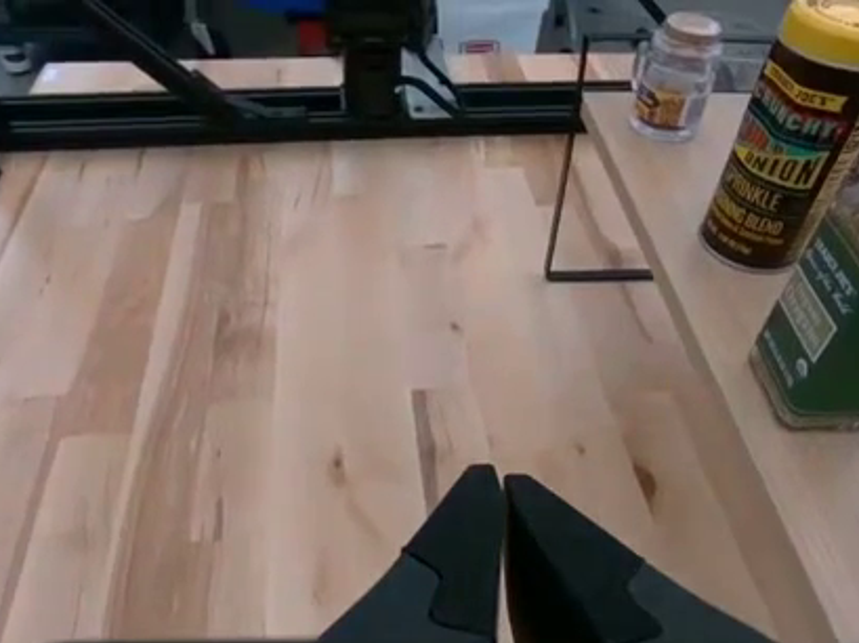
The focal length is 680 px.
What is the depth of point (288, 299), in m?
0.516
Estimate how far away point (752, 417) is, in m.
0.263
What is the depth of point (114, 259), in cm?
53.8
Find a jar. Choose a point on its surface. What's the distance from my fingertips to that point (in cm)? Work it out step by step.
Where the fingertips would meet: at (505, 500), depth ≈ 10.9 cm
Jar: at (679, 53), depth ≈ 37.5 cm
Forward = object depth - fingertip depth = 37.5 - 10.9 = 26.6 cm
Right of the fingertips ≈ 12.3 cm
Down from the fingertips ≈ -20.2 cm
Distance = sqrt(forward^2 + right^2 + down^2) = sqrt(26.6^2 + 12.3^2 + (-20.2)^2) = 35.6 cm
